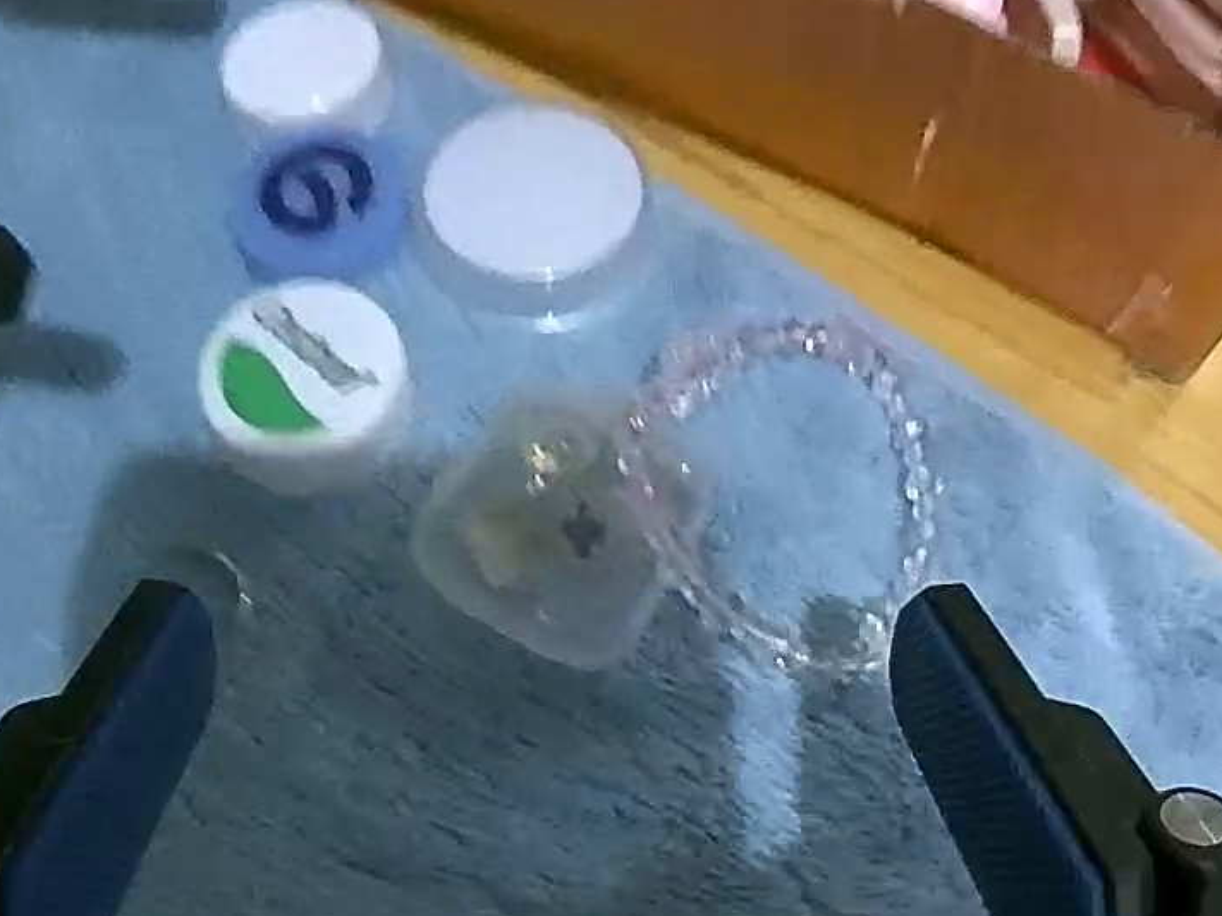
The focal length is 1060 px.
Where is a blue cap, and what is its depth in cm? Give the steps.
Pixel: (318, 203)
Edge pixels: (232, 209), (407, 205)
Apparent size = √((407 - 232)² + (209 - 205)²) = 175 px
Real size ≈ 3.0 cm
Depth = focal length × real size / apparent size = 1060 × 3.0 / 175 = 18.2 cm
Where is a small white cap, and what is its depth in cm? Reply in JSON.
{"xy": [299, 62], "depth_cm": 18.6}
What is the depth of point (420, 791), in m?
0.129
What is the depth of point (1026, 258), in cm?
16.8
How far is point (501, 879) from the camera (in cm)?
12.2
